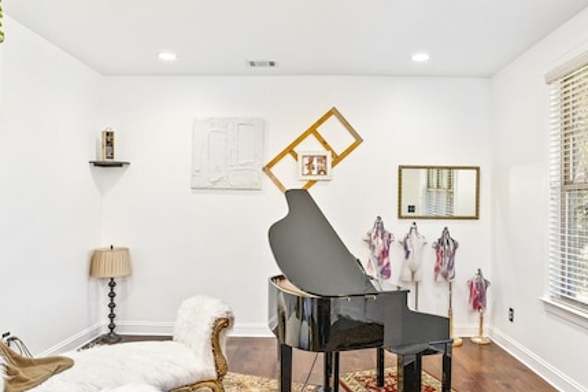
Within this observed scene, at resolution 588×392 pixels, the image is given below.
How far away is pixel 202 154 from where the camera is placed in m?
4.70

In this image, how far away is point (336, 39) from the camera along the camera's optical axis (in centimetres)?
362

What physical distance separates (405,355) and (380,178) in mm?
2504

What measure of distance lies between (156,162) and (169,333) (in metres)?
1.77

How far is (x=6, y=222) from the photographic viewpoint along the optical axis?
3.35 meters

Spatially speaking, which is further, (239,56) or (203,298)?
(239,56)

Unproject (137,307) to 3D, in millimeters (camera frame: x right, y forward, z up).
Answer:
(-1608, 4704, -1161)

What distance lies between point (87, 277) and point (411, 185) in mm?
3353

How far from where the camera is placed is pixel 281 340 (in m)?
2.50

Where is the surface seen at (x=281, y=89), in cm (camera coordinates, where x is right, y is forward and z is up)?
(-12, 469, 109)

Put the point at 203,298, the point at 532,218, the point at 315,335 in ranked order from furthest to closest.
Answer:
1. the point at 532,218
2. the point at 203,298
3. the point at 315,335

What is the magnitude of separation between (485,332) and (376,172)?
2008 millimetres

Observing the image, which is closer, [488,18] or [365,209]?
[488,18]

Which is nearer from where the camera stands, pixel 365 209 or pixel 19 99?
pixel 19 99

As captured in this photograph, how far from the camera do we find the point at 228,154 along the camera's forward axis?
4.68 m

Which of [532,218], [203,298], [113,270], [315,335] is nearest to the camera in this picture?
[315,335]

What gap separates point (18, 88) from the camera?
3.46 metres

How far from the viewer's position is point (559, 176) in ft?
10.9

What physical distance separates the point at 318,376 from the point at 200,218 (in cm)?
203

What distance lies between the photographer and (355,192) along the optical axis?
15.2ft

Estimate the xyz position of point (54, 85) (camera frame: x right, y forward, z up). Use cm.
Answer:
(-200, 393, 92)

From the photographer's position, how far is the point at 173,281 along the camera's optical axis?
15.4 feet

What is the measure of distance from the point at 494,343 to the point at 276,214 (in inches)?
100.0
